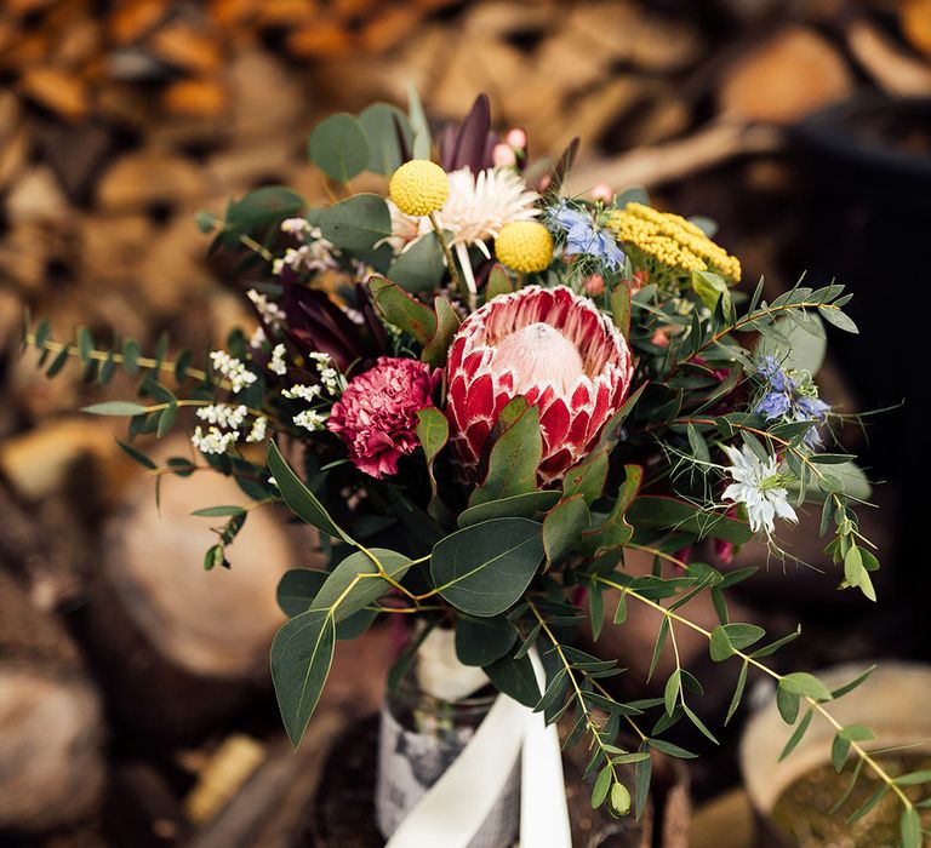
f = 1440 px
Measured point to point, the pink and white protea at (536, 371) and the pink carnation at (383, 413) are 81 millimeters apart.
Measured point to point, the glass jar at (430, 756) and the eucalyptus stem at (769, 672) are 277 millimeters apart.
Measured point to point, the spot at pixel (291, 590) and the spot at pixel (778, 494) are 276 millimeters apart.
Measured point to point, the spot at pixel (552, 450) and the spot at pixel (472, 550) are 65 millimeters apart.
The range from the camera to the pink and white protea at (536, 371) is 713 millimeters.
